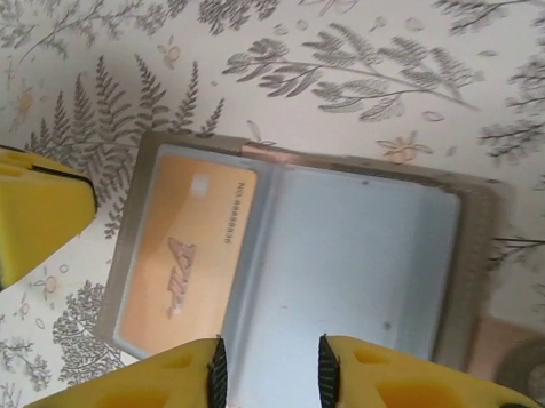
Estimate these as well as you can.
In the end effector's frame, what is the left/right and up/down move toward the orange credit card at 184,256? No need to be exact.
You'd move 4 centimeters left and 4 centimeters down.
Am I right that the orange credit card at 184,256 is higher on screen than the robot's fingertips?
Yes.
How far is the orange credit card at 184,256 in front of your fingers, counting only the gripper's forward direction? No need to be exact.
That'd be 9 centimeters.
